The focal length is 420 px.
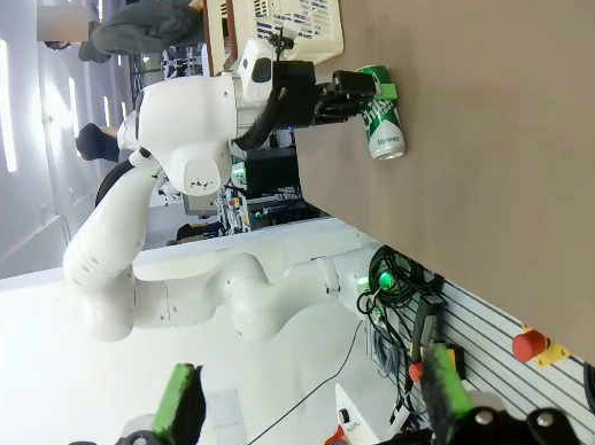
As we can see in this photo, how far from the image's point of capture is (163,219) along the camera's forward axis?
5.82 meters

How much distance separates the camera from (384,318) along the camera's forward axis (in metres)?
0.92

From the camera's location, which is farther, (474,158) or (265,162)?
(265,162)

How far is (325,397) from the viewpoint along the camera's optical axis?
85.98 inches

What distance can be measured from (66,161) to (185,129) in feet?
13.79

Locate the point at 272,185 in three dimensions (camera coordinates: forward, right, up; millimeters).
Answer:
(2998, -180, 272)

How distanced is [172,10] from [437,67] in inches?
66.71

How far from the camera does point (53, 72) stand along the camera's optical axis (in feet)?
12.14

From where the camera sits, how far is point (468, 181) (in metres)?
0.46

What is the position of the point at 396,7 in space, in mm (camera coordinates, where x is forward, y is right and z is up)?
(520, 136, 307)

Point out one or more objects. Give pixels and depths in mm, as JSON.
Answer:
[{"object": "can", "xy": [379, 129], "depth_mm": 557}]

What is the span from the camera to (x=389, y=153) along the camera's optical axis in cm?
56.0

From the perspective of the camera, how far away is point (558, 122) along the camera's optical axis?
1.021 feet

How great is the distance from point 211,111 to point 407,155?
11.04 inches

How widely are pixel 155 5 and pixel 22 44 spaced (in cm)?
231.5

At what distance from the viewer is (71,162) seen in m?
4.09

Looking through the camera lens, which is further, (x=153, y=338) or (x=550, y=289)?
(x=153, y=338)

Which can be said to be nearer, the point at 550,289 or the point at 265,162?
the point at 550,289
